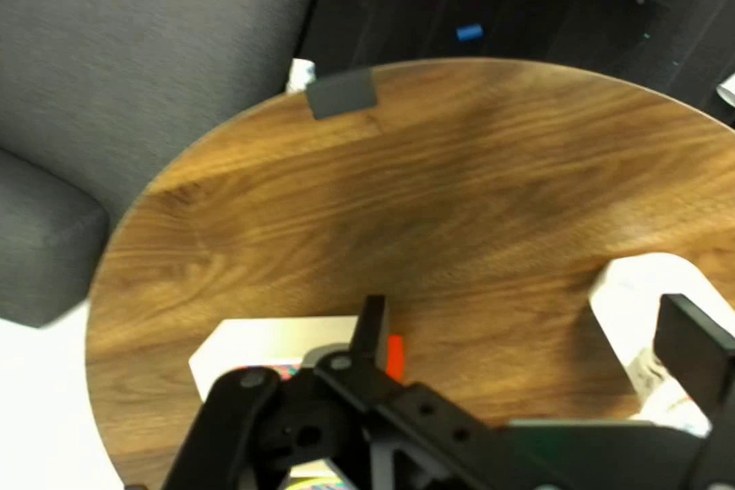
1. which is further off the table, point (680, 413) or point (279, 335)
Point (680, 413).
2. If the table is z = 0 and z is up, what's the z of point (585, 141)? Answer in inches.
0.0 inches.
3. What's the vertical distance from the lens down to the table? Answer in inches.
14.6 inches.
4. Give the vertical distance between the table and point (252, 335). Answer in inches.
1.1 inches.
